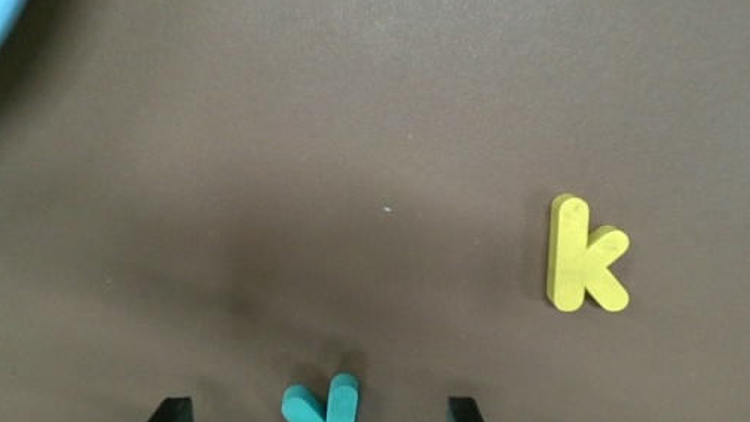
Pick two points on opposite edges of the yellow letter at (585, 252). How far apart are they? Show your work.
Actual span ≈ 2.1 cm
Opposite edges: (550, 252), (624, 252)
Span in pixels = 624 - 550 = 74 px
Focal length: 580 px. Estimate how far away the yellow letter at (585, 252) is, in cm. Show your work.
Distance from the camera = focal length · actual span / span in pixels = 580 · 2.1 / 74 = 16.5 cm
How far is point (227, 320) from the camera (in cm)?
17.3
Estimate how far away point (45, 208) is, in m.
0.167
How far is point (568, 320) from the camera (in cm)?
17.4
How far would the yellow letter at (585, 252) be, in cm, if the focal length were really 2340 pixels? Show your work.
Distance from the camera = focal length · actual span / span in pixels = 2340 · 2.1 / 74 = 66.4 cm
